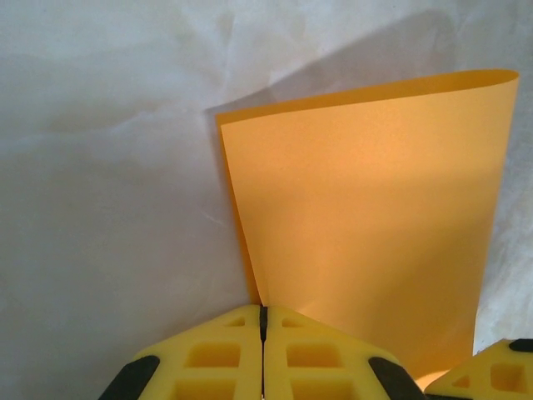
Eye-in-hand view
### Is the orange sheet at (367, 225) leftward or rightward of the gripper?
right

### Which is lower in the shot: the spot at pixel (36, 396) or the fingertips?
the spot at pixel (36, 396)

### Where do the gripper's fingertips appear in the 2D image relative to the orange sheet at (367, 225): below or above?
below

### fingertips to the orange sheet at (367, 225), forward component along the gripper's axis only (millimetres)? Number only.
23

